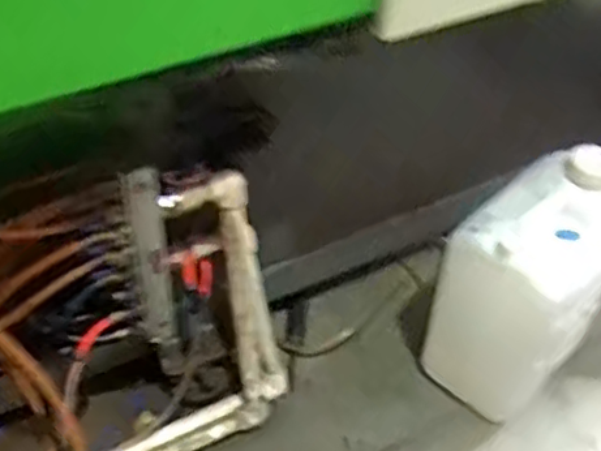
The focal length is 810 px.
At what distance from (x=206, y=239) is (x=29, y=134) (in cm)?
39.6

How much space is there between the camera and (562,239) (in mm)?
1329

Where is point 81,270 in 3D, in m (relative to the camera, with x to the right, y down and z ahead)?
(-0.312, 0.064, 1.164)

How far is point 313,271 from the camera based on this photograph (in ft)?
5.431

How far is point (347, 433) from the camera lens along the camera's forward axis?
144.3cm

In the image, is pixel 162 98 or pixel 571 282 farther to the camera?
pixel 571 282

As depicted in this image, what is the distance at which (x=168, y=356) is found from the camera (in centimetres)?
145.0

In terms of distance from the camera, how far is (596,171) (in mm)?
1347

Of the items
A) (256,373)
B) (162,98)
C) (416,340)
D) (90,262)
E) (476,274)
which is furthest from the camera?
(416,340)

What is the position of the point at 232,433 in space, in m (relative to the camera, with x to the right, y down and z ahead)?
(-0.122, 0.373, 1.460)

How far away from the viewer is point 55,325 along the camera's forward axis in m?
1.211

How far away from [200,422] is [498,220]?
63.5 cm

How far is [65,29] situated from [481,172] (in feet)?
3.310

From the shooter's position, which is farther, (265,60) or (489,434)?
(489,434)

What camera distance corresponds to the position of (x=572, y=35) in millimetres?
1616

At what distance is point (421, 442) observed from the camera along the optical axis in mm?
1417

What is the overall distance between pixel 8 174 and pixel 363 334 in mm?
832

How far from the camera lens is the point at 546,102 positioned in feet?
5.451

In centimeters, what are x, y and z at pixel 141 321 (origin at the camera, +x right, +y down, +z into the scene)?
(-25.4, 15.3, 130.2)

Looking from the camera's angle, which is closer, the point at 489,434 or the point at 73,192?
the point at 73,192

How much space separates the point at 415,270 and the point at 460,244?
394 millimetres

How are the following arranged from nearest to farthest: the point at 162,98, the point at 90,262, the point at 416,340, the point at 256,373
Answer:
1. the point at 162,98
2. the point at 90,262
3. the point at 256,373
4. the point at 416,340

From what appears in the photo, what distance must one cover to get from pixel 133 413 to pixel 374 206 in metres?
0.640
